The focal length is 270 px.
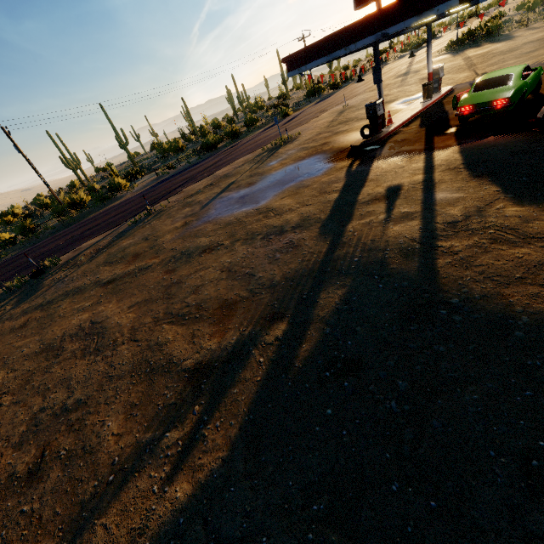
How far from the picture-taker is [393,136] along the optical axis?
45.2 feet

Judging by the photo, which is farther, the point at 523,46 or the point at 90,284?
the point at 523,46

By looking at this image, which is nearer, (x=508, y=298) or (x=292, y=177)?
(x=508, y=298)

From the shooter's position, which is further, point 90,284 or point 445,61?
point 445,61

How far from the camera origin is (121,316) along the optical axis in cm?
802

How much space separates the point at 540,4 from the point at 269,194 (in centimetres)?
6122

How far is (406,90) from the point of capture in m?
23.2

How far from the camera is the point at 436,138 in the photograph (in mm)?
11367

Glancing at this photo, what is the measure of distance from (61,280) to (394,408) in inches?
562

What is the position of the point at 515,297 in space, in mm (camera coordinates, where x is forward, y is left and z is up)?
(4391, -3931, -405)

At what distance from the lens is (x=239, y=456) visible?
151 inches

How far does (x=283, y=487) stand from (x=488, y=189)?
8105mm

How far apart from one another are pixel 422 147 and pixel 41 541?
14902mm

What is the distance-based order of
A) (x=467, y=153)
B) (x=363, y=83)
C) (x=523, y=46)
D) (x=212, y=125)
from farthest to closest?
(x=212, y=125) > (x=363, y=83) > (x=523, y=46) > (x=467, y=153)

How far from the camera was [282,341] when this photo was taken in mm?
5277

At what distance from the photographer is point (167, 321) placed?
7.07 m

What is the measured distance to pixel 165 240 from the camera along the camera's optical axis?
39.9 feet

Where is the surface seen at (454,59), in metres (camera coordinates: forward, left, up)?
(27.84, -18.66, 21.71)

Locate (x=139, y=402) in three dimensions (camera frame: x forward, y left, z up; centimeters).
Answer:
(525, 255, -252)

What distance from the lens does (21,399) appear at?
648cm

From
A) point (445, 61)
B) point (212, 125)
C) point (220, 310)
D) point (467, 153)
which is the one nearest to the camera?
point (220, 310)

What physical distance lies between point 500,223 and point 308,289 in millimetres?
4325

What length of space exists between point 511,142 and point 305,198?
681 centimetres
